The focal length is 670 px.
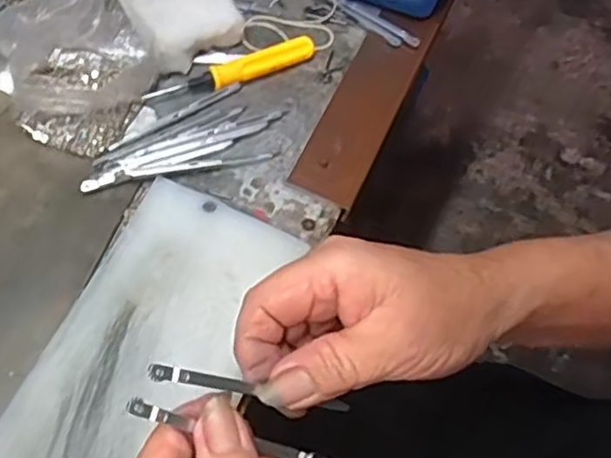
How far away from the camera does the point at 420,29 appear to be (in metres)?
0.444

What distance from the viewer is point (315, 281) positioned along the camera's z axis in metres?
0.260

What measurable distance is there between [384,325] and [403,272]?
2.1cm

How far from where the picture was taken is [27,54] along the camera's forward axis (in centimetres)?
38.9

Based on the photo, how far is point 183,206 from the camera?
358mm

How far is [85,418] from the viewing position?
30.0 centimetres

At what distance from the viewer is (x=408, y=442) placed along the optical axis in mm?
395

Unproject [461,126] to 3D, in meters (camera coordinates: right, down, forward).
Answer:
(0.263, -0.179, 1.208)

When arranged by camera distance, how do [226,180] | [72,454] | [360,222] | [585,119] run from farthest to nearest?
[585,119]
[360,222]
[226,180]
[72,454]

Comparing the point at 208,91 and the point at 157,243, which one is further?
the point at 208,91

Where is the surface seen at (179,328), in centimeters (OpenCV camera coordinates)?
(-6.2, 4.8, 32.4)

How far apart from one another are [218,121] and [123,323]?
0.452 feet

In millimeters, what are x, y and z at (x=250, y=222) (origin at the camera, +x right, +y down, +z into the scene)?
(-30, -4, 359)

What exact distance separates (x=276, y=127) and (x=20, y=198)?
154 mm

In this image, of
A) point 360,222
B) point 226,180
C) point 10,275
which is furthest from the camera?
point 360,222

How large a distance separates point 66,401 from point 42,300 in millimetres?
57

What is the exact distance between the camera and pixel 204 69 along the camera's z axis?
41.3cm

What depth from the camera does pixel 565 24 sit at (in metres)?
1.346

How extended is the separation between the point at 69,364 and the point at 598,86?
1.215 meters

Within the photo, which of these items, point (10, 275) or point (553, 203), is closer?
point (10, 275)

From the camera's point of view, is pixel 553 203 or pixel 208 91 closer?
pixel 208 91

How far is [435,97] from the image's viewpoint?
1.222 metres

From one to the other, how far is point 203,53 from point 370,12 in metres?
0.116
